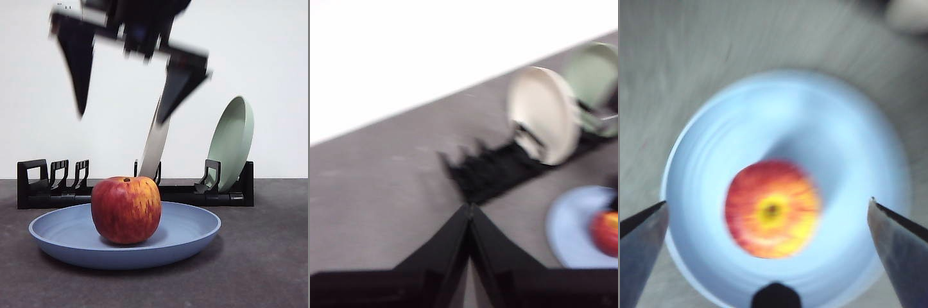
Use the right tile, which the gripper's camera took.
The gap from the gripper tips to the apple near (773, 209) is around 0.065 m.
